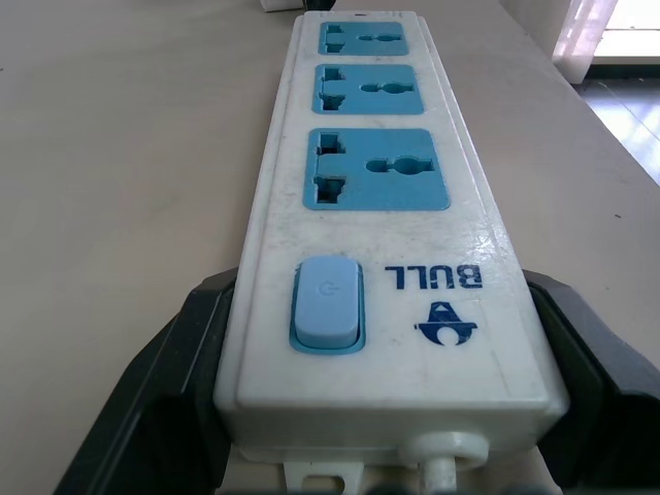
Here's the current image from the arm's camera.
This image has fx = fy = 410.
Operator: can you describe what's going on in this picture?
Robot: a white power strip with blue sockets and a blue button sits between the dark jaws of a gripper. it's over a plain beige surface, with a cord coming out of the near end. there's a bright area with a shiny floor in the top right corner.
Operator: How far does the point at (x=366, y=474) lie from the point of view of this shot, in inches? Return JSON.
Robot: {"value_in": 3.2}
Operator: What's the camera's distance to the power strip at (x=376, y=222), in inches? Return JSON.
Robot: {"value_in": 3.4}
Operator: Determine the distance from the point at (x=179, y=334) to the power strip at (x=376, y=222). I need it in inches. Return JSON.
Robot: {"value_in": 1.8}
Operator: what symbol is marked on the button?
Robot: a power symbol
